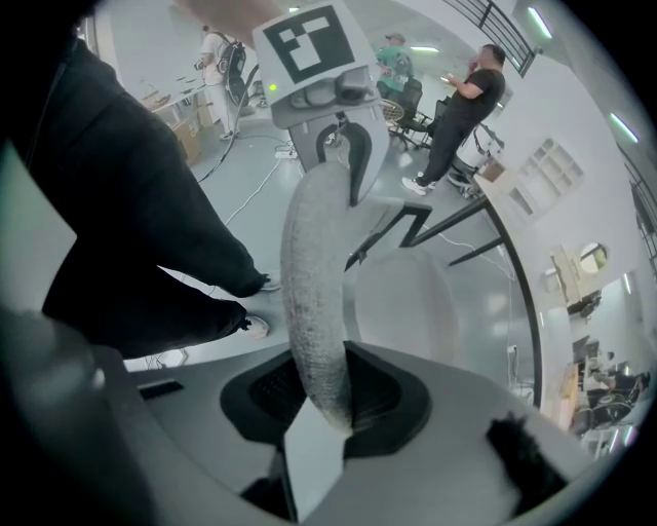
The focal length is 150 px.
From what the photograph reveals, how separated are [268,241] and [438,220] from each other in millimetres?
1671

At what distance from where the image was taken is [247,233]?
986 mm

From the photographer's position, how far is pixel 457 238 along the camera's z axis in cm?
134.5

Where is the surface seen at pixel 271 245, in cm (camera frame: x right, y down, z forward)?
(-38.5, -11.4, 97.7)

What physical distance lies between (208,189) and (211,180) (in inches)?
5.76

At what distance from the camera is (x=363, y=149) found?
0.468 ft

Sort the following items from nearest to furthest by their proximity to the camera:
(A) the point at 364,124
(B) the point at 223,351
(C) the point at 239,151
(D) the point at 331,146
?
(A) the point at 364,124, (B) the point at 223,351, (C) the point at 239,151, (D) the point at 331,146

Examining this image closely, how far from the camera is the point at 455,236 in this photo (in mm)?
1350

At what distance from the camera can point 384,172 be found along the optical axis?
1.635m

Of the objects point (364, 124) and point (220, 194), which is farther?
point (220, 194)

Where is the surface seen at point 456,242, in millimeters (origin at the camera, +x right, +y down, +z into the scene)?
(1298, -199, 1312)

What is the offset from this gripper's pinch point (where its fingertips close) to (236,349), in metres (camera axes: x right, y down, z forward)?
(-0.497, 0.421, 0.586)

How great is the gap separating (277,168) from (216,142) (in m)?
1.370

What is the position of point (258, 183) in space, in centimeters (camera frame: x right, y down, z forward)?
(-63.9, -70.5, 121.3)

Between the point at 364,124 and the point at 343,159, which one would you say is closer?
the point at 364,124

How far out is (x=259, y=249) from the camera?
3.123ft

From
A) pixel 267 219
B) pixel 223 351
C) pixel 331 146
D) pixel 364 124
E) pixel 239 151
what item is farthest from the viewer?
pixel 331 146

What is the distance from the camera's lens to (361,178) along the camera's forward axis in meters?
0.152

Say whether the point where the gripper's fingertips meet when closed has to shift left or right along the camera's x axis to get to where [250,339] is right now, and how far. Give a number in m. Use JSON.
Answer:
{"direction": "left", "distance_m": 0.423}

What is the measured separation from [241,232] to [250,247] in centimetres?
14.8

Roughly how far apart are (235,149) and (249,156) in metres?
0.344

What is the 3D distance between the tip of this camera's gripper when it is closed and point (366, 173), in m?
0.160

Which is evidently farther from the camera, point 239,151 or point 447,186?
point 447,186

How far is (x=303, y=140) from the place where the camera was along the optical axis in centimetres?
13.2

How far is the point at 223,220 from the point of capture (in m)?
1.001

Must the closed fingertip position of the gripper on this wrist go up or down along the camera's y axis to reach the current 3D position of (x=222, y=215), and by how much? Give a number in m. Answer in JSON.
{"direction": "up", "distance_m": 0.416}

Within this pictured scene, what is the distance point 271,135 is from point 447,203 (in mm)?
2520
